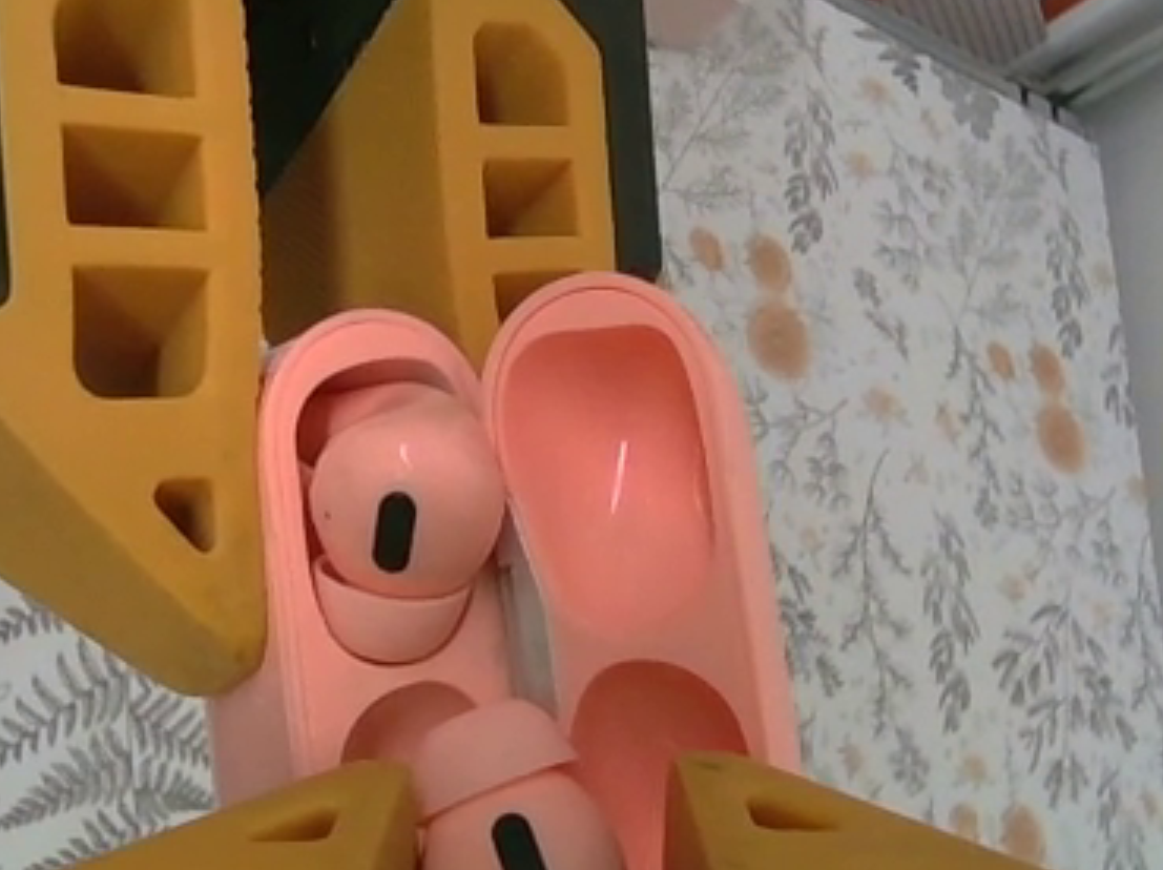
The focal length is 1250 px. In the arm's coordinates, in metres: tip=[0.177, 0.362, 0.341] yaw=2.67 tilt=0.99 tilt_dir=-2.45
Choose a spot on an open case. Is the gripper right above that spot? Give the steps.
Open case: pixel (294, 672)
Spot straight below the gripper: (540, 821)
Gap right in the image ≈ -0.017 m
Gap up in the image ≈ 0.011 m
Image right, in the arm's axes = (cos(yaw), sin(yaw)) = (cos(2.67), sin(2.67)) = (-0.891, 0.454)
Image up, in the arm's axes = (-sin(yaw), cos(yaw)) = (-0.454, -0.891)
Move = gap right · image right + gap up · image up = -0.017 · (-0.891, 0.454) + 0.011 · (-0.454, -0.891) = (0.010, -0.018) m
Target = tip + move = (0.177, 0.362) + (0.010, -0.018) = (0.187, 0.344) m
Distance to move = √(0.010² + (-0.018)²) = 0.021 m
Lined up (within 0.02 m)? 0.021 ≥ 0.02, so no
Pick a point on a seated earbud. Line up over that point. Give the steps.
Seated earbud: pixel (398, 515)
Spot straight below the gripper: (540, 821)
Gap right in the image ≈ -0.013 m
Gap up in the image ≈ 0.021 m
Image right, in the arm's axes = (cos(yaw), sin(yaw)) = (cos(2.67), sin(2.67)) = (-0.891, 0.454)
Image up, in the arm's axes = (-sin(yaw), cos(yaw)) = (-0.454, -0.891)
Move = gap right · image right + gap up · image up = -0.013 · (-0.891, 0.454) + 0.021 · (-0.454, -0.891) = (0.002, -0.025) m
Target = tip + move = (0.177, 0.362) + (0.002, -0.025) = (0.179, 0.337) m
Distance to move = √(0.002² + (-0.025)²) = 0.025 m
Lined up before the move (within 0.02 m)? 0.025 ≥ 0.02, so no
